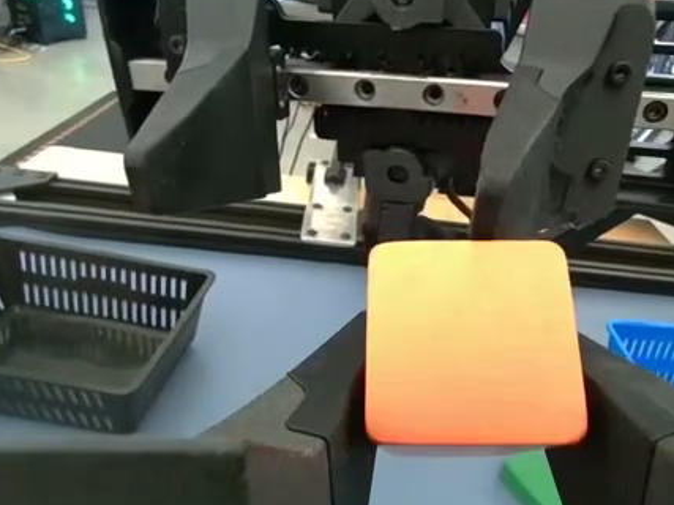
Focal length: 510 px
distance camera to pixel <644, 452>: 5.6 cm
the red block seen at <475, 344> depth estimate: 7.4 cm
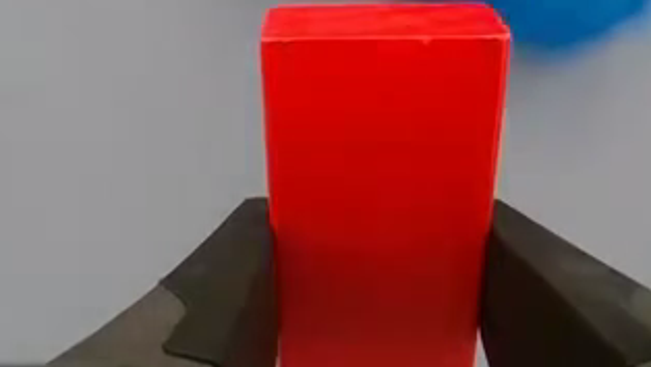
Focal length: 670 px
distance camera to the red bar-shaped block seen at <382, 195>: 9.0 cm
pixel <32, 1> depth estimate: 25.6 cm
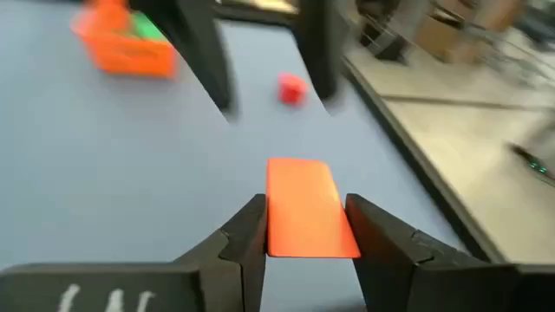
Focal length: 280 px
distance camera to the pink block seen at <303, 206>: 10.0 cm
pixel <440, 16> depth estimate: 281.4 cm
